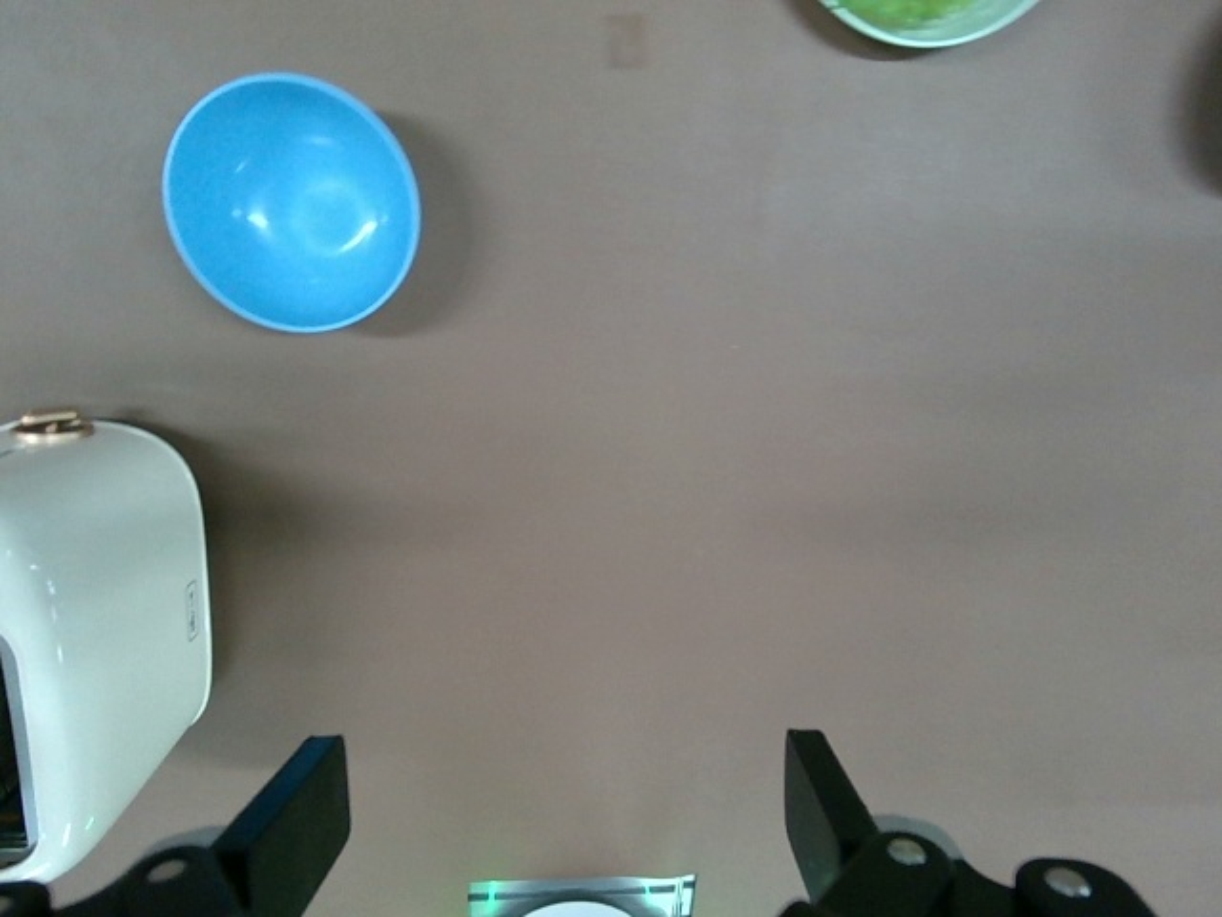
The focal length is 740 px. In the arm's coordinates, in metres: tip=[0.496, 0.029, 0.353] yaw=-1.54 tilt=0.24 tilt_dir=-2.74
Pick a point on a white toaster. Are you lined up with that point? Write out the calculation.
White toaster: at (104, 574)
Where the gripper would land: (554, 399)
Error right in the image ~ -0.246 m
Error up in the image ~ -0.060 m
Image right, in the arm's axes = (cos(yaw), sin(yaw)) = (cos(-1.54), sin(-1.54)) = (0.031, -1.000)
Image up, in the arm's axes = (-sin(yaw), cos(yaw)) = (1.000, 0.031)
Move = error right * image right + error up * image up = -0.246 * (0.031, -1.000) + (-0.060) * (1.000, 0.031) = (-0.068, 0.244) m
Goal = tip + move = (0.496, 0.029) + (-0.068, 0.244) = (0.428, 0.273) m
Length of the move = sqrt((-0.068)**2 + 0.244**2) = 0.253 m
Lined up (within 0.02 m)? 0.253 >= 0.02, so no
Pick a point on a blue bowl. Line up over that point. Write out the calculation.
Blue bowl: at (291, 195)
Where the gripper would land: (554, 399)
Error right in the image ~ -0.152 m
Error up in the image ~ 0.133 m
Image right, in the arm's axes = (cos(yaw), sin(yaw)) = (cos(-1.54), sin(-1.54)) = (0.031, -1.000)
Image up, in the arm's axes = (-sin(yaw), cos(yaw)) = (1.000, 0.031)
Move = error right * image right + error up * image up = -0.152 * (0.031, -1.000) + 0.133 * (1.000, 0.031) = (0.128, 0.156) m
Goal = tip + move = (0.496, 0.029) + (0.128, 0.156) = (0.624, 0.185) m
Length of the move = sqrt(0.128**2 + 0.156**2) = 0.202 m
Lined up before the move (within 0.02 m)? 0.202 >= 0.02, so no
